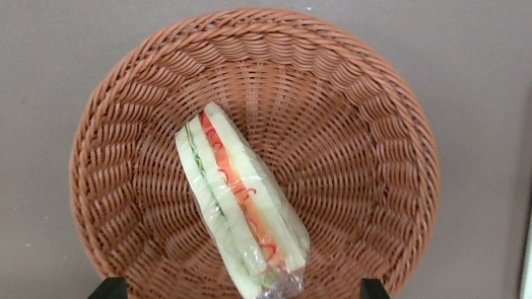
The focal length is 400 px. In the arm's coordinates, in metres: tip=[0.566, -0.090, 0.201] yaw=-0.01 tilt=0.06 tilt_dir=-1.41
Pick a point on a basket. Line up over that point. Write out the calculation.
Basket: pixel (324, 109)
Where the gripper would land: (255, 200)
Offset right in the picture ≈ 0.057 m
Offset up in the picture ≈ 0.052 m
Picture right, in the arm's axes = (cos(yaw), sin(yaw)) = (cos(-0.01), sin(-0.01)) = (1.000, -0.010)
Picture up, in the arm's axes = (-sin(yaw), cos(yaw)) = (0.010, 1.000)
Move = offset right * picture right + offset up * picture up = 0.057 * (1.000, -0.010) + 0.052 * (0.010, 1.000) = (0.058, 0.051) m
New position = tip + move = (0.566, -0.090) + (0.058, 0.051) = (0.624, -0.039) m
Length of the move = sqrt(0.058^2 + 0.051^2) = 0.077 m
Lined up to begin with (within 0.02 m)? 0.077 >= 0.02, so no
